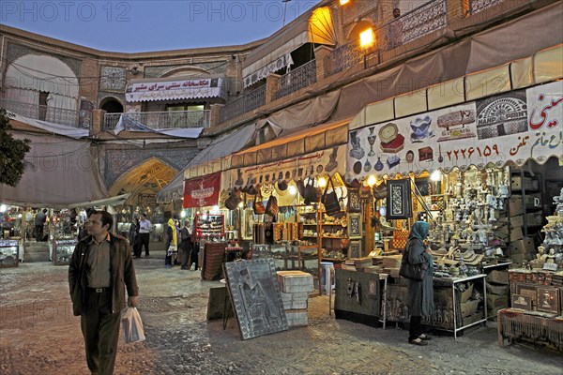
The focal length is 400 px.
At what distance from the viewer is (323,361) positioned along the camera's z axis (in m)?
4.15

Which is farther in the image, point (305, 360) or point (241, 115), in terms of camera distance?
point (241, 115)

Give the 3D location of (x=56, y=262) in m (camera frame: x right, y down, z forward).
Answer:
(-7.51, 2.49, 13.23)

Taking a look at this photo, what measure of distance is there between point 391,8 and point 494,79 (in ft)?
24.4

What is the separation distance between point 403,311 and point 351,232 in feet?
13.2

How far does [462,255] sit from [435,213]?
6.62ft

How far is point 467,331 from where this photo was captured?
5.14m

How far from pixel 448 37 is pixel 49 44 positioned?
59.5ft

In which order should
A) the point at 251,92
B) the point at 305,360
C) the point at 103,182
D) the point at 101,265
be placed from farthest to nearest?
the point at 103,182
the point at 251,92
the point at 305,360
the point at 101,265

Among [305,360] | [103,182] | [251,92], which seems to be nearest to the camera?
[305,360]

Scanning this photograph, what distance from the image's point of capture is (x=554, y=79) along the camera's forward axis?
3711 mm

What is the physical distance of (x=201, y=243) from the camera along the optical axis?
37.2 feet

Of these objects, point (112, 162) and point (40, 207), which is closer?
point (40, 207)

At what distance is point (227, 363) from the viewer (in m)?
4.13

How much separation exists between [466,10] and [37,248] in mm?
15839

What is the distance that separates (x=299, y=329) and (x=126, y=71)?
18.3 meters

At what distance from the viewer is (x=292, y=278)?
5.51 metres

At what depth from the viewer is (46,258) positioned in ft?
48.8

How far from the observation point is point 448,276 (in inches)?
202

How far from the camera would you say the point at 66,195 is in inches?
635

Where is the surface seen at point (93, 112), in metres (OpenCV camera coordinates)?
(-8.56, -3.44, 18.02)

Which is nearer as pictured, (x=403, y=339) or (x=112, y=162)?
(x=403, y=339)

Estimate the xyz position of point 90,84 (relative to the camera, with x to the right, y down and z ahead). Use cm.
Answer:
(-932, -502, 1933)
